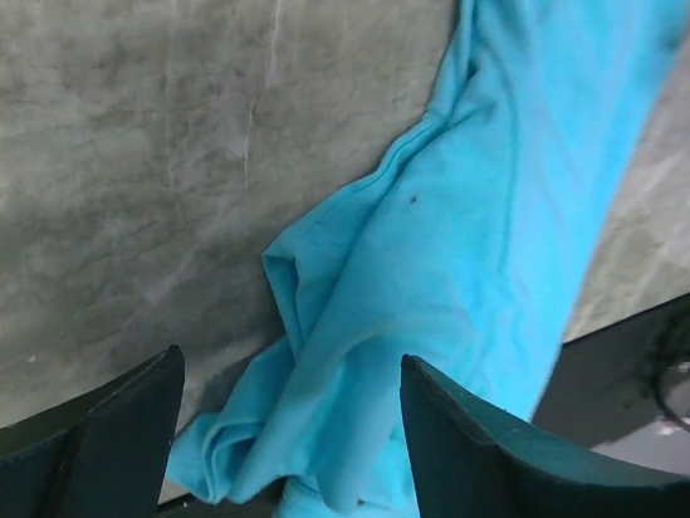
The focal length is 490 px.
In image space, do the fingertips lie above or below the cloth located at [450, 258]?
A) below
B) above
A) below
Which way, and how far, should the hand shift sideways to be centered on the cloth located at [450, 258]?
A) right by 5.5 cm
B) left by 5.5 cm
A) right by 5.5 cm
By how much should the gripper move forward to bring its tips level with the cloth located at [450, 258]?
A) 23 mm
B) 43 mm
B) 43 mm
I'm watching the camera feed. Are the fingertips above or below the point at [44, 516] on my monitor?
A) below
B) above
B) above
